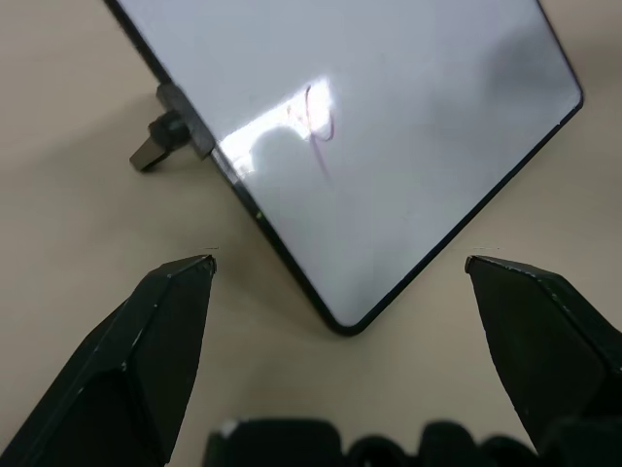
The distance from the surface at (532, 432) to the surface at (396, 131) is 150 millimeters.
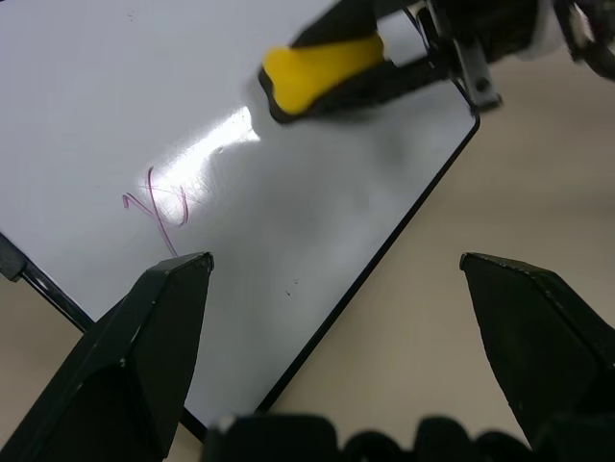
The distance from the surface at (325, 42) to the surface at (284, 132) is 47 millimeters.
